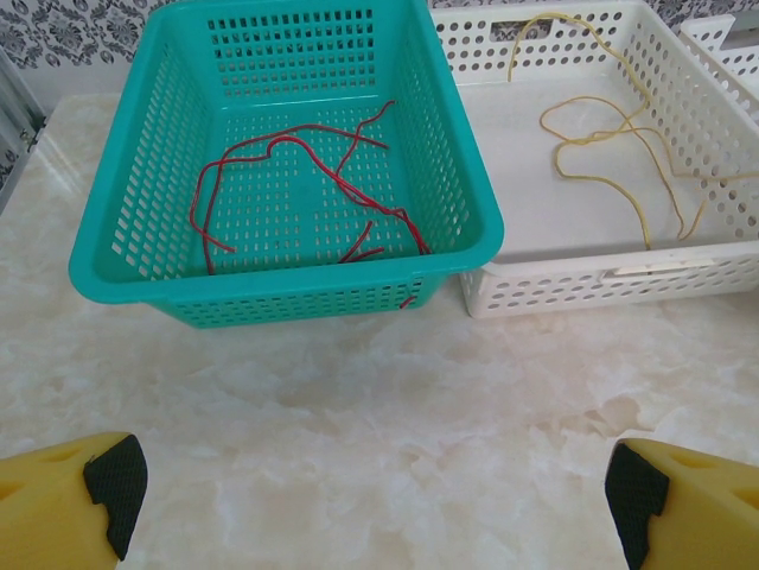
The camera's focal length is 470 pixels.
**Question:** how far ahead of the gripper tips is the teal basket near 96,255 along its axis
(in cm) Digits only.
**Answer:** 18.8

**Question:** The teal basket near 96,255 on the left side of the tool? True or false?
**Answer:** True.

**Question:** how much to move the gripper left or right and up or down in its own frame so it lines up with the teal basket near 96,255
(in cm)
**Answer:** left 16.7, then down 3.2

